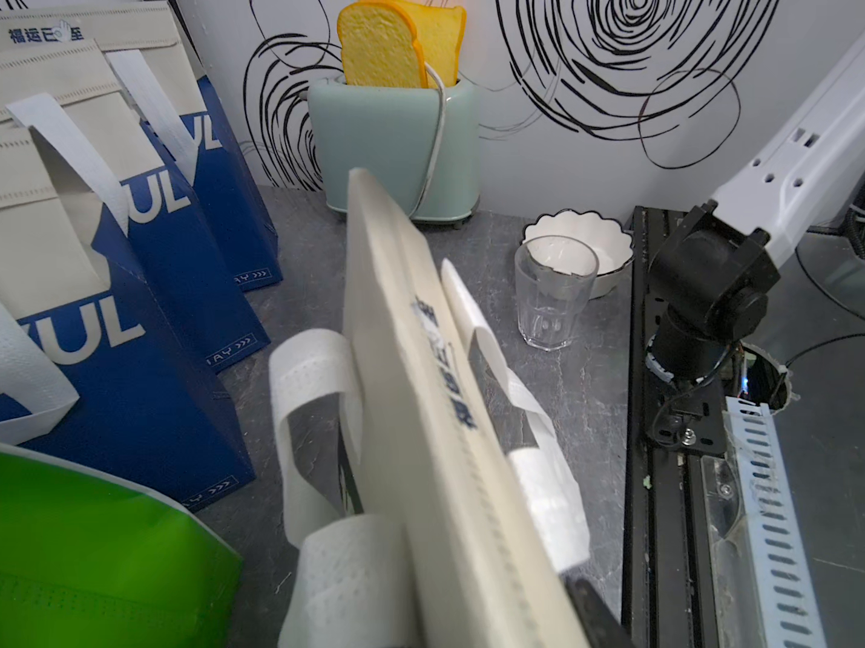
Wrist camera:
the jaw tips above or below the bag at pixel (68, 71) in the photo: Below.
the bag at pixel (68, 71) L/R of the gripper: Left.
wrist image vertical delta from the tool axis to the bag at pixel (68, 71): Up by 0.133 m.
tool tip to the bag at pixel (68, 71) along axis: 0.283 m.
